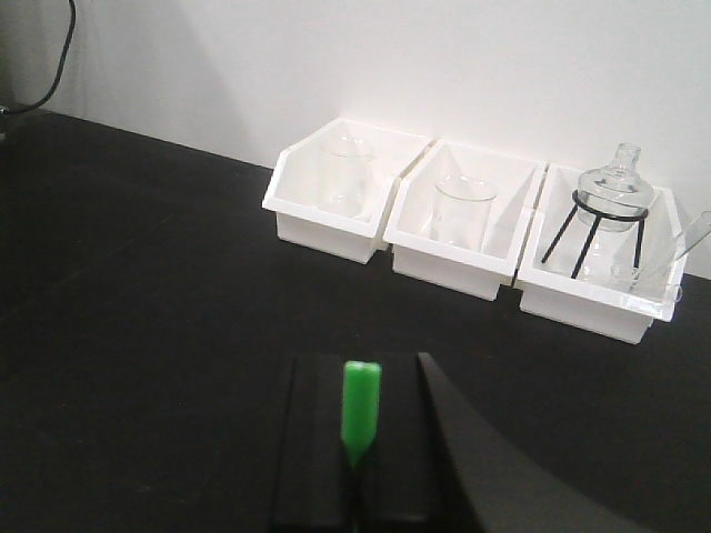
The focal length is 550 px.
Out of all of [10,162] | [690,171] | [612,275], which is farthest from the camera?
[10,162]

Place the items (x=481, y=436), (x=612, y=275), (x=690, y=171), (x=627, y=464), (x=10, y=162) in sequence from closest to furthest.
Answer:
(x=481, y=436) < (x=627, y=464) < (x=612, y=275) < (x=690, y=171) < (x=10, y=162)

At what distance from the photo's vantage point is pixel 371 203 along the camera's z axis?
816mm

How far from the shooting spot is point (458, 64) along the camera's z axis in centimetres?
75.4

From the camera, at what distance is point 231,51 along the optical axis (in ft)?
2.855

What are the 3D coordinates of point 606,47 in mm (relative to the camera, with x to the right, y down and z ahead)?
(302, -249, 683)

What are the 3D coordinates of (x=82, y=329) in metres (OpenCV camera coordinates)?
(-0.272, 0.078, 0.545)

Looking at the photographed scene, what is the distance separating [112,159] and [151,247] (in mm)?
296

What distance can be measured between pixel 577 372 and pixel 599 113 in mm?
349

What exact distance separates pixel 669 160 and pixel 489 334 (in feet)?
1.138

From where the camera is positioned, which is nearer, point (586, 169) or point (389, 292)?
point (389, 292)

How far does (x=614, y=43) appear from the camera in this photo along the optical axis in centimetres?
67.8

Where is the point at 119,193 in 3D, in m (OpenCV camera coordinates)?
(-0.347, -0.081, 0.800)

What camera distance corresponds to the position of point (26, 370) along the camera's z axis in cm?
49.0

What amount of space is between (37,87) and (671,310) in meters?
1.103

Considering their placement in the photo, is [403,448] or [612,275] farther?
[612,275]

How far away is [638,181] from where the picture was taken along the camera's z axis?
60.2cm

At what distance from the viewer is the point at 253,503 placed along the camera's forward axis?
0.239 feet

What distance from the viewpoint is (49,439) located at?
0.433 metres

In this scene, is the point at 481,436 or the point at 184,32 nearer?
the point at 481,436

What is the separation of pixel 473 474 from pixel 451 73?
0.748 m

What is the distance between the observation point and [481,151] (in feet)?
2.583

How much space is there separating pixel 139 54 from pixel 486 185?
62.0 cm
